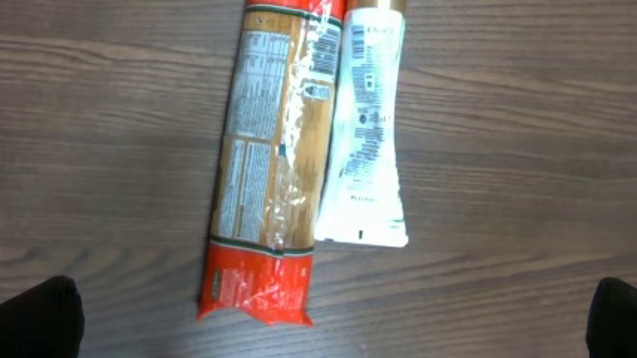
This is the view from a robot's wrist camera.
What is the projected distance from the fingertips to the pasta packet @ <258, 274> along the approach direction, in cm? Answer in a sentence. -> Only counting the approach direction, the pasta packet @ <258, 274> is forward of the fingertip plane by 20.7 centimeters.
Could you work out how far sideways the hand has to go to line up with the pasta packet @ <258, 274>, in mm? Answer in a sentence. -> Relative to the jaws, the side-to-side position of the pasta packet @ <258, 274> is 51 millimeters to the left.
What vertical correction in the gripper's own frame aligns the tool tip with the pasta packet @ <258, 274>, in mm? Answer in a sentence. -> The TCP, moving up or down in the end effector's frame to center on the pasta packet @ <258, 274>, needs to go 179 millimeters down.
